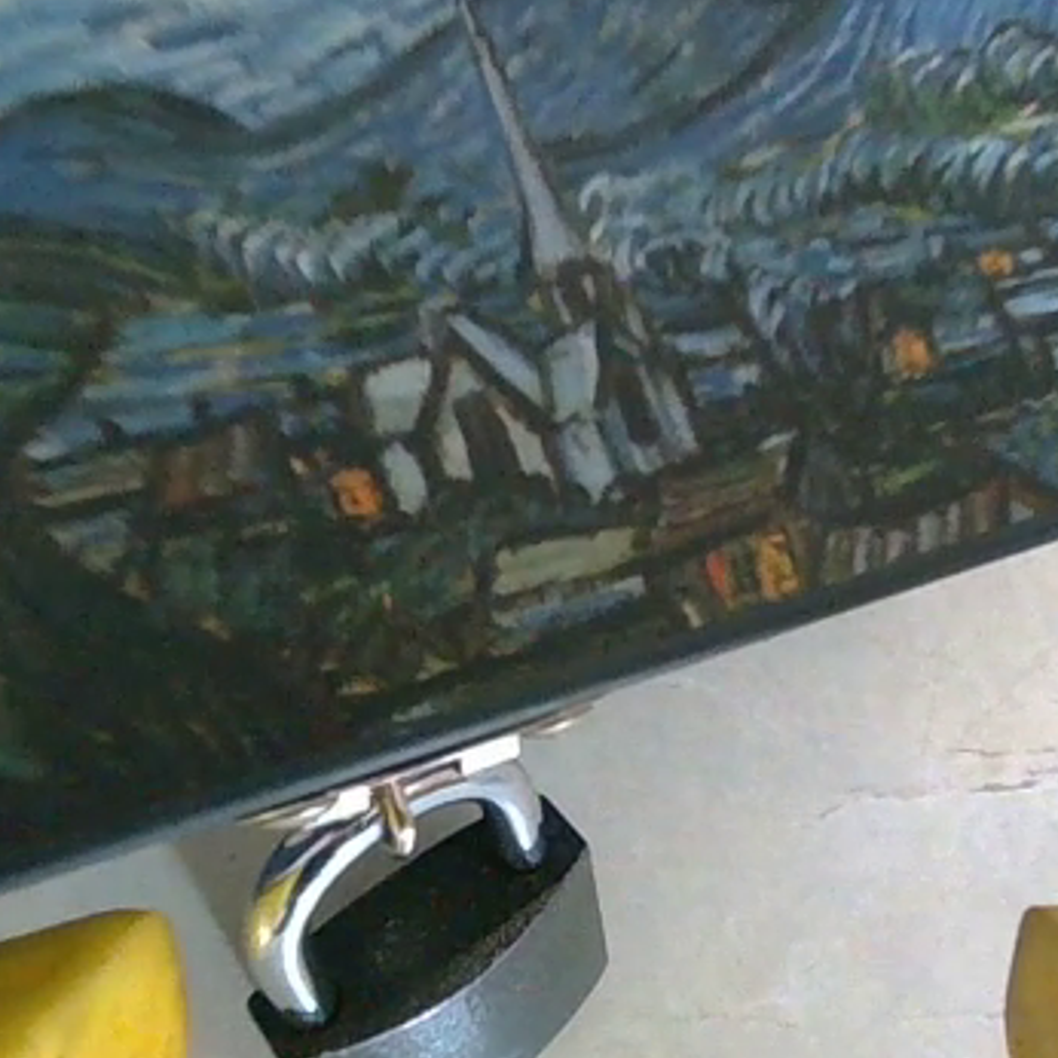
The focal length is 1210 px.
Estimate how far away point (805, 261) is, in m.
0.073
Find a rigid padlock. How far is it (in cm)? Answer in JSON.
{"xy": [408, 1007], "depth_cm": 9.2}
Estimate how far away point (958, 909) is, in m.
0.149
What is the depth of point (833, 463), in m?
0.071
